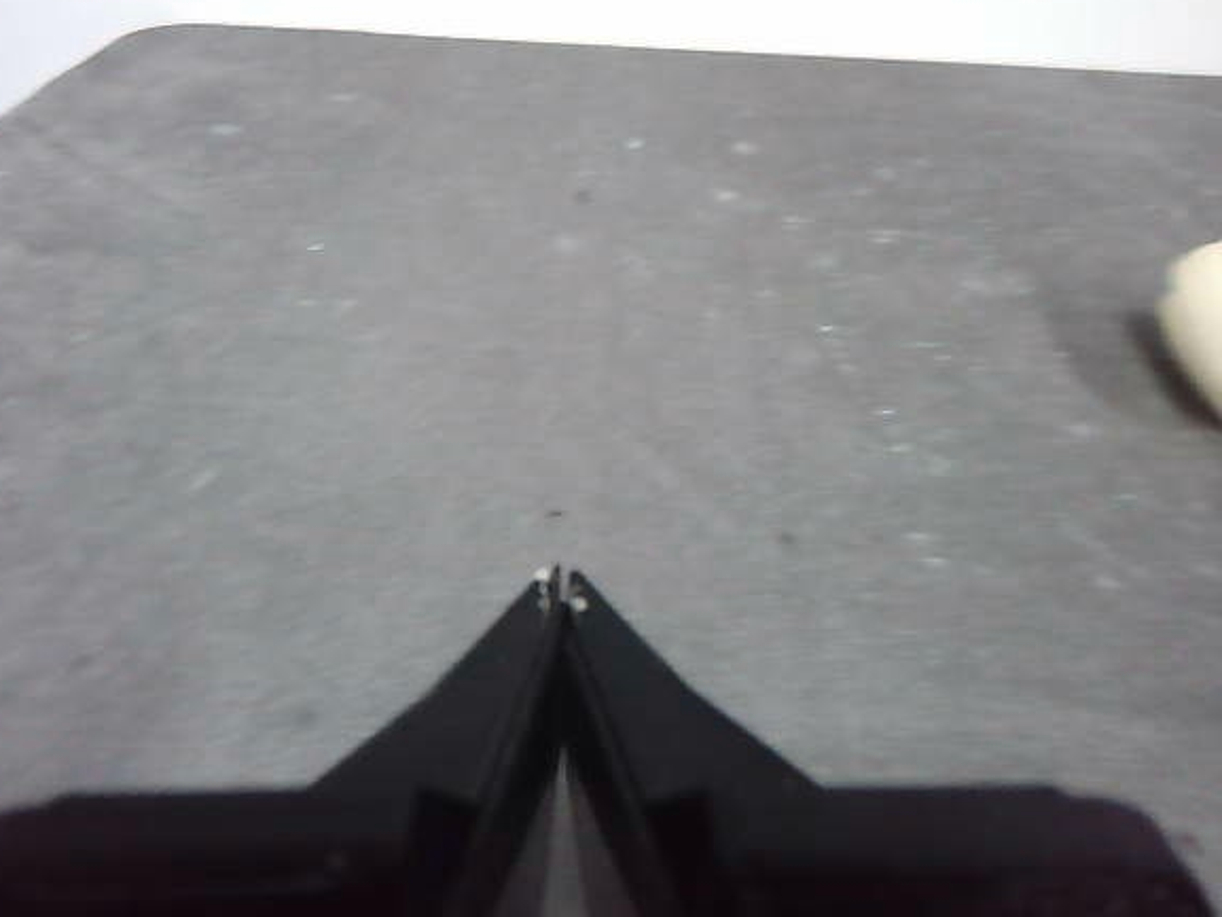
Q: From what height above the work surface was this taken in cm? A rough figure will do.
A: It's 21 centimetres up.
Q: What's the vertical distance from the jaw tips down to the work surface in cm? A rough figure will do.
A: The tips are 11 centimetres up.
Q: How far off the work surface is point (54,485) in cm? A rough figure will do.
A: It's 0 centimetres up.
